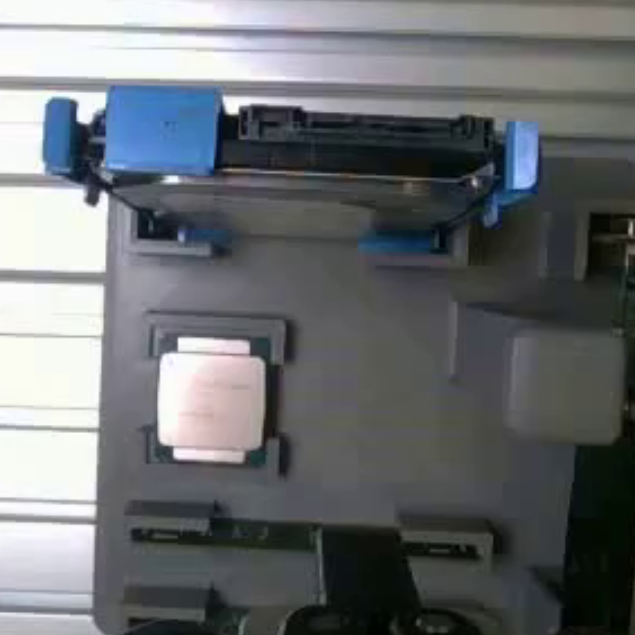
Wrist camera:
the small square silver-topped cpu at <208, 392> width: 4.2 centimeters.
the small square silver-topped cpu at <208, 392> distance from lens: 34.9 centimeters.
